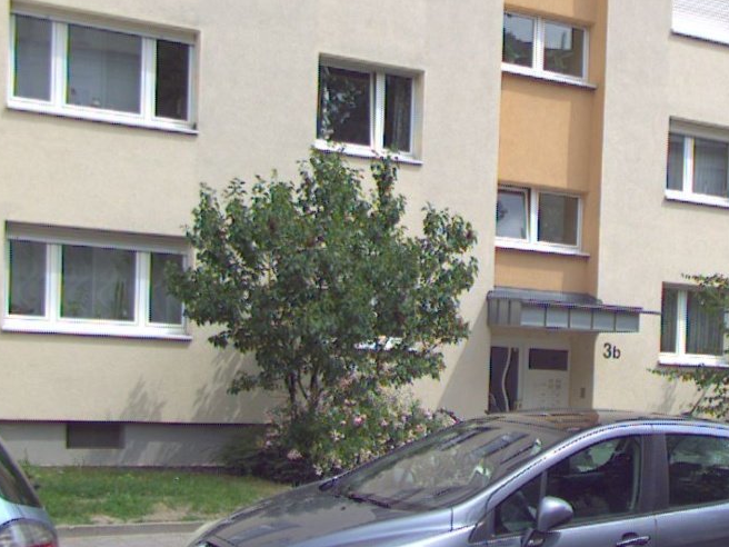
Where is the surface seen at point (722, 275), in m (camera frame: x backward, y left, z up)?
(-17.52, -5.81, -0.01)

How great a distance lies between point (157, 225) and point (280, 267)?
3.33 m

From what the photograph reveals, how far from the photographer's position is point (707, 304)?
17.6 m

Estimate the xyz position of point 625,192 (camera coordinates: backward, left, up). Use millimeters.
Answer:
(-18752, -4474, 1311)

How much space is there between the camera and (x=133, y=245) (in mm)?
15638

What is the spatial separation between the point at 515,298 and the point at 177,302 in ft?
16.3

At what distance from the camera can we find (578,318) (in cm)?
1697

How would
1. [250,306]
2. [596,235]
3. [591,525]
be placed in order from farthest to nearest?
[596,235] > [250,306] > [591,525]

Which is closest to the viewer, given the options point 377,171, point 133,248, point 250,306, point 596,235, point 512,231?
point 250,306

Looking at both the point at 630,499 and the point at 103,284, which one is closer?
the point at 630,499

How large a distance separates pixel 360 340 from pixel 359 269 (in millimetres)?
2204

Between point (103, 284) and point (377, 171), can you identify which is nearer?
point (377, 171)

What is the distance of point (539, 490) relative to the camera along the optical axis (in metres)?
5.37

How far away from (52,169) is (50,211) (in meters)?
0.52

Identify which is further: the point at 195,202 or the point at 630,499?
the point at 195,202

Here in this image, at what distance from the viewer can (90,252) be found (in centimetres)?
1577

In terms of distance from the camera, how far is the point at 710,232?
19451 mm

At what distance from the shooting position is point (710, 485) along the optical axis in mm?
6118

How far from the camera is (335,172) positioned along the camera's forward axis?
14.2 metres

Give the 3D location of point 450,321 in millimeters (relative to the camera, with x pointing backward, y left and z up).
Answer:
(-15071, -1193, -644)

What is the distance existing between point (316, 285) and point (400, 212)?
3.80 metres

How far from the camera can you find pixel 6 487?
438 cm

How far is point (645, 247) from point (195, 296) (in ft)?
29.0
